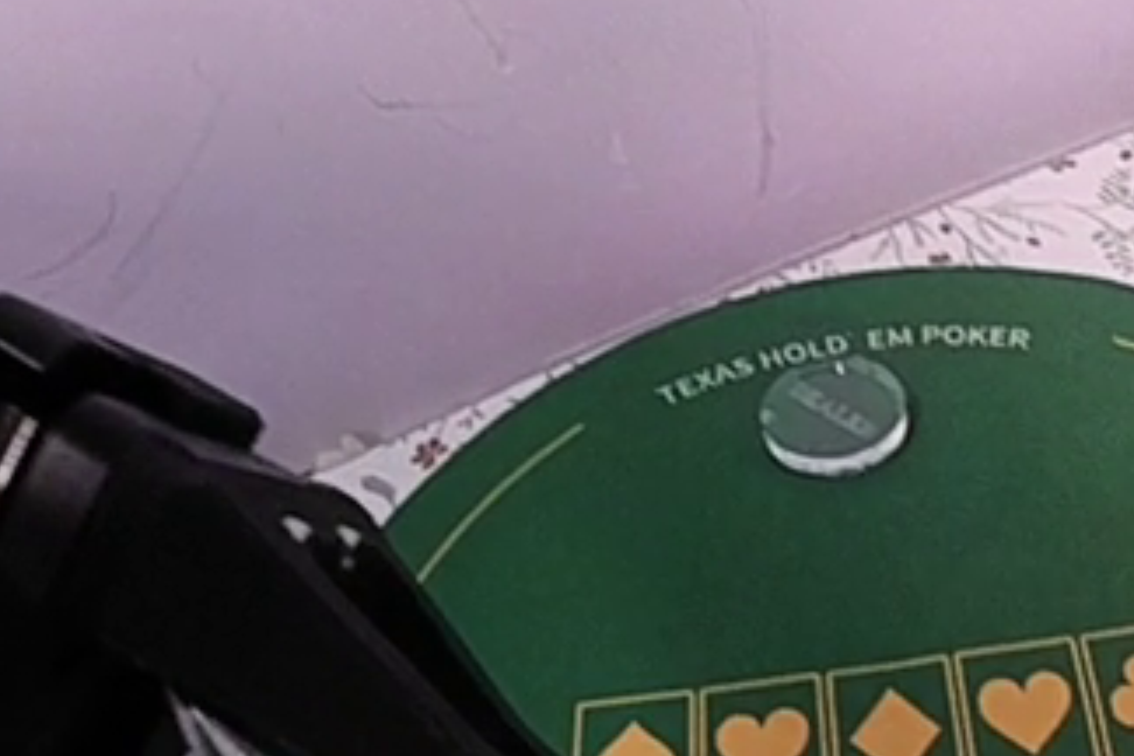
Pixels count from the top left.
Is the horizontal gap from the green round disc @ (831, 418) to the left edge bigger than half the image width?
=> yes
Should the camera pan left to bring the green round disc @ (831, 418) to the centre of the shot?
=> no
